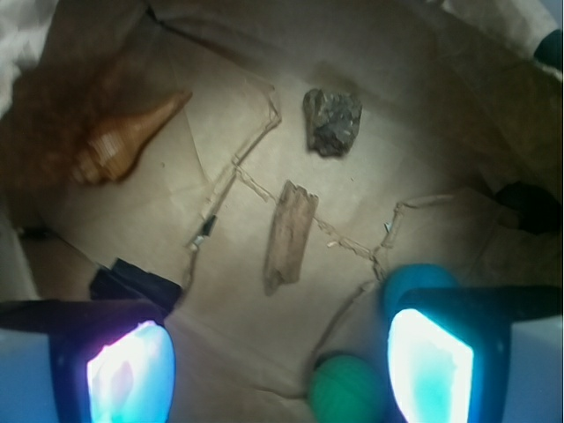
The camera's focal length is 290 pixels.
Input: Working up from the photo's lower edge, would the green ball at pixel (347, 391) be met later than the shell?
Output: no
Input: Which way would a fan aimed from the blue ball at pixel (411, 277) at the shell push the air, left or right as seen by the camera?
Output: left
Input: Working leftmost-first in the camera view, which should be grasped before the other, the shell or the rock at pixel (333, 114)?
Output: the shell
